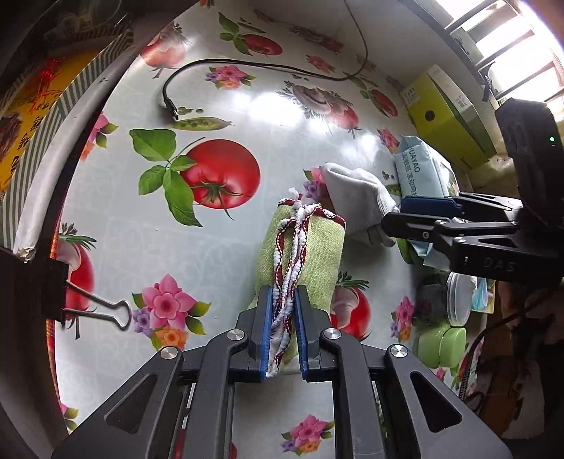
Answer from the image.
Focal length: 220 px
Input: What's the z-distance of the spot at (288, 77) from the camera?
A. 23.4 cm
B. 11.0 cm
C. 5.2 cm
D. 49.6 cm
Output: A. 23.4 cm
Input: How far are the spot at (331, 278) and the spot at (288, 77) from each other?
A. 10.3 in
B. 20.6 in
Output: A. 10.3 in
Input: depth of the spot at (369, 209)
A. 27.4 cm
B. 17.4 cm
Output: B. 17.4 cm
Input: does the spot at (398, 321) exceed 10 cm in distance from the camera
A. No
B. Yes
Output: B. Yes
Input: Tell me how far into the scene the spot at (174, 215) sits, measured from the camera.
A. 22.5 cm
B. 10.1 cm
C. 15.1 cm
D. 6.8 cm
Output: C. 15.1 cm
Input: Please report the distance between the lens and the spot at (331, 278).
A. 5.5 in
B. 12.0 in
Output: A. 5.5 in
